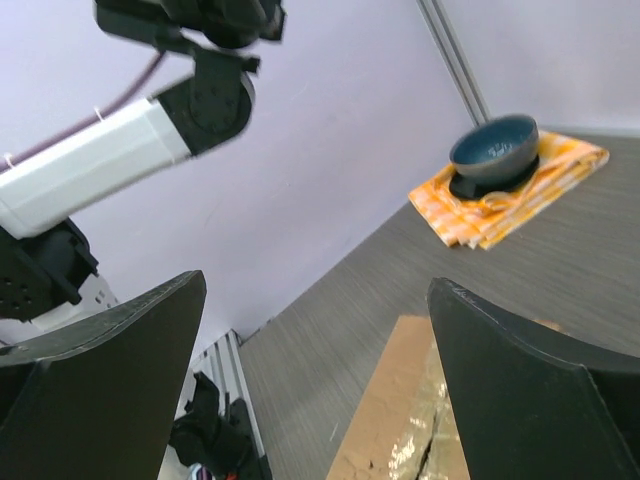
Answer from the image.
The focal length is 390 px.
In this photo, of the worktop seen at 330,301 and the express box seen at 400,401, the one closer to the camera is the express box.
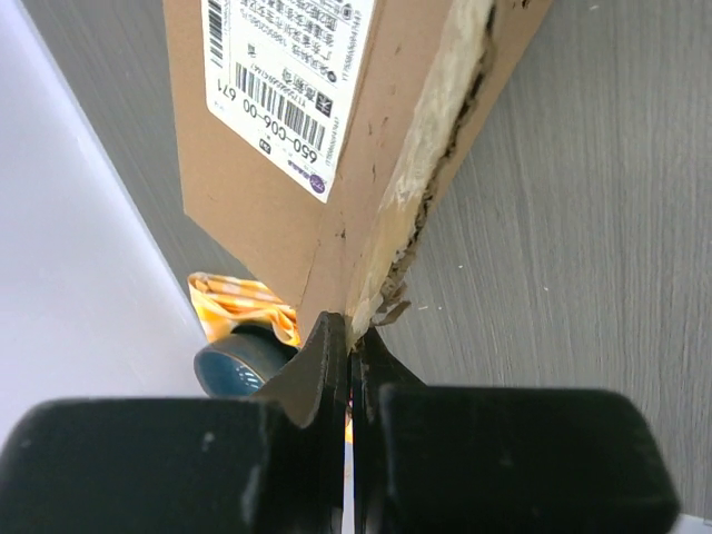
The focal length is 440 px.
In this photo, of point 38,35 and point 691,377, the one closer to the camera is point 691,377.
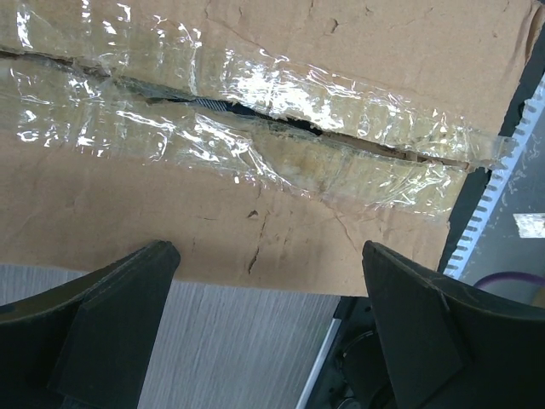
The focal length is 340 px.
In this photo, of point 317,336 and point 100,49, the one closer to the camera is point 100,49.
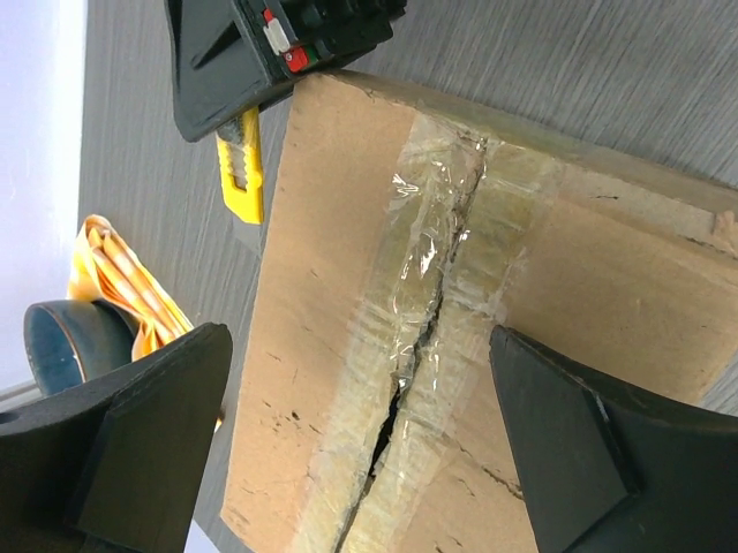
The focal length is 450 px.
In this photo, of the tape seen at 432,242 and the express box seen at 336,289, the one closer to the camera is the tape.
